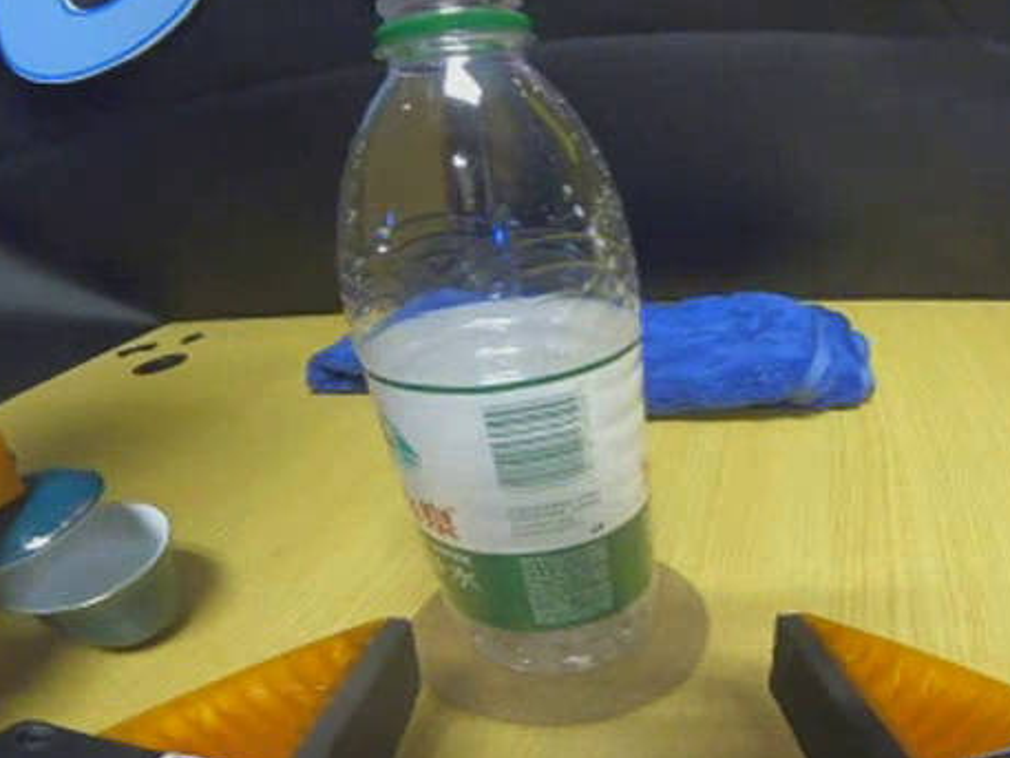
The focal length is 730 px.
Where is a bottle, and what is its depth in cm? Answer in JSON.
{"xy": [487, 270], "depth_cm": 14.9}
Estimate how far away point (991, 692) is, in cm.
10.2
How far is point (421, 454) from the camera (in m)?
0.172
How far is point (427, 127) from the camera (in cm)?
14.1
